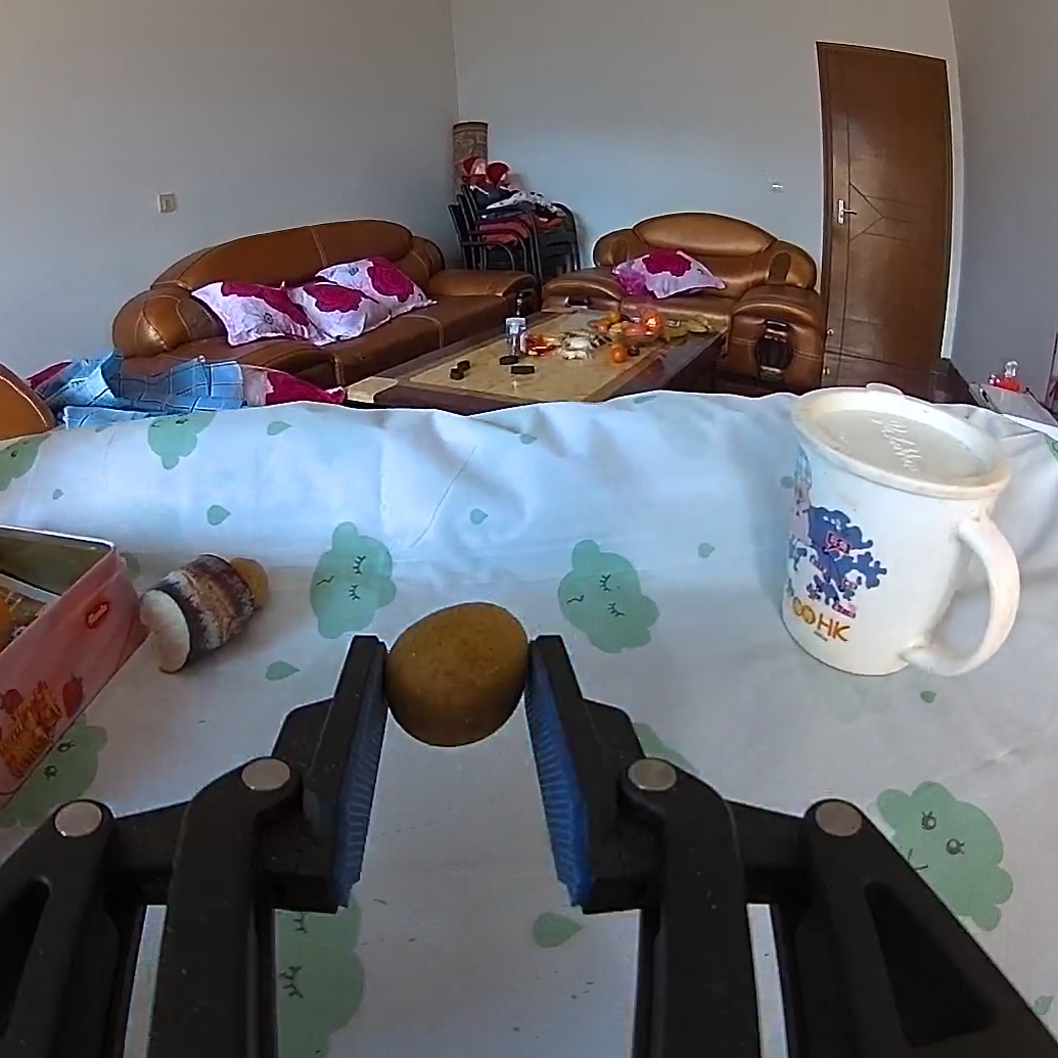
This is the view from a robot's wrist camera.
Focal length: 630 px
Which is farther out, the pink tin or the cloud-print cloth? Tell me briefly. I'd go with the cloud-print cloth.
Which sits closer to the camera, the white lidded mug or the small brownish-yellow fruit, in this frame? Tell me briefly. I'd say the small brownish-yellow fruit.
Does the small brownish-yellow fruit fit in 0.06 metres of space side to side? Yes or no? Yes
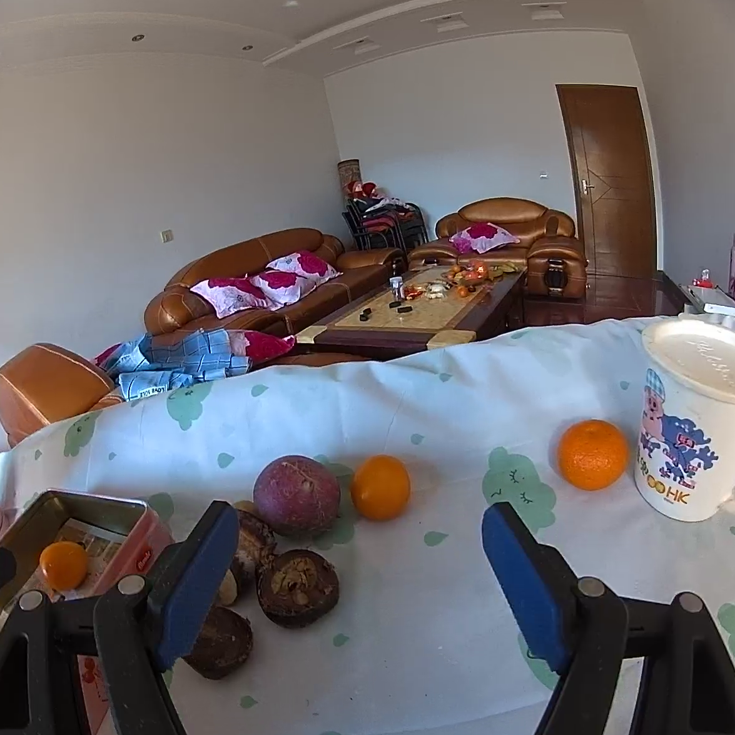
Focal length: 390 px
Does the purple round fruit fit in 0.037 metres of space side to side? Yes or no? No
